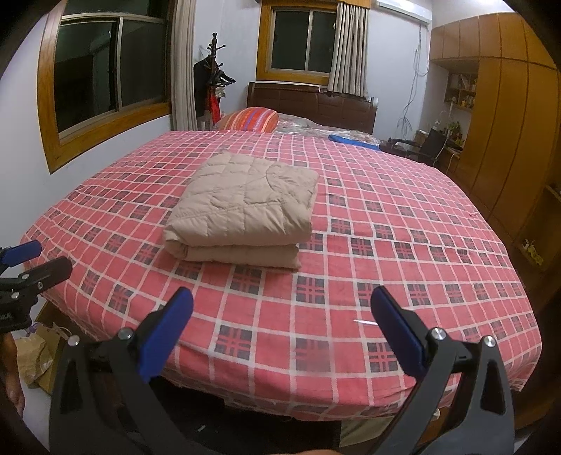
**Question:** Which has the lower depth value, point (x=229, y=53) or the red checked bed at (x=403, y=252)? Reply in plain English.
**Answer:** Of point (x=229, y=53) and the red checked bed at (x=403, y=252), the shallower in depth is the red checked bed at (x=403, y=252).

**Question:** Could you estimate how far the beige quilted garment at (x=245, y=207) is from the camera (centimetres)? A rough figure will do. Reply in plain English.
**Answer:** Seen from the camera, the beige quilted garment at (x=245, y=207) lies at a depth of 27 cm.

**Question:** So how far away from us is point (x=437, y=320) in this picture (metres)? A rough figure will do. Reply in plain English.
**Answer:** The range from the camera to point (x=437, y=320) is 0.24 m.

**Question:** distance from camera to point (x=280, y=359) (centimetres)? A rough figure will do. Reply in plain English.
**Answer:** Measured from the camera, point (x=280, y=359) is 20 cm away.

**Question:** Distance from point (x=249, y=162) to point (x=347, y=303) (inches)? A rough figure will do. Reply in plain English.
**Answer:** The real-world distance between point (x=347, y=303) and point (x=249, y=162) is approximately 11 in.

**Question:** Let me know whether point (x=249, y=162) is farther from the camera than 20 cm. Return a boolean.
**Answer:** True

